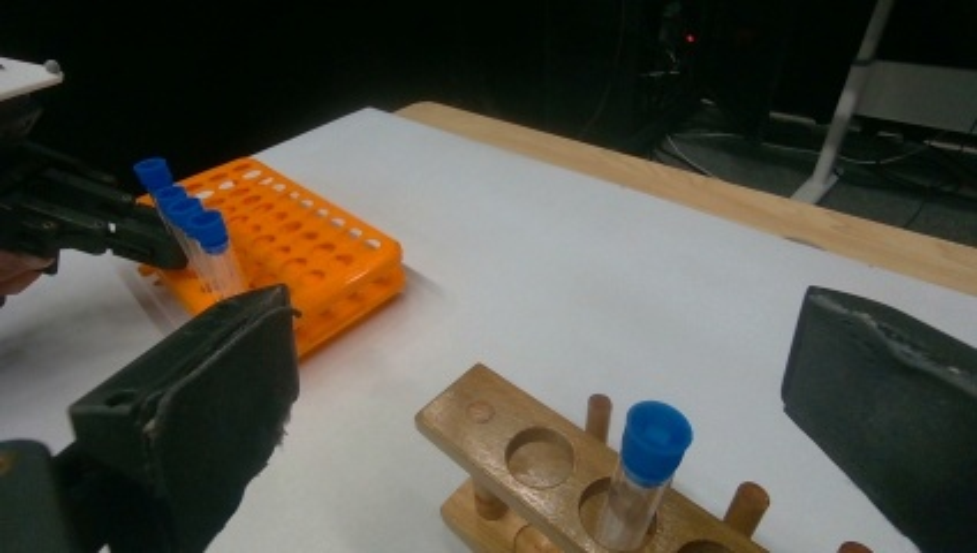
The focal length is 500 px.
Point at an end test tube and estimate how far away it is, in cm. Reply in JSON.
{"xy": [655, 441], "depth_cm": 12.8}
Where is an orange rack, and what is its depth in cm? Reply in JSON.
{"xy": [307, 247], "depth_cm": 34.8}
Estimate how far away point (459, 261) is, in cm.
39.9
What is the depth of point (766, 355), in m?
0.298
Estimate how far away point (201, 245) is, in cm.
25.4
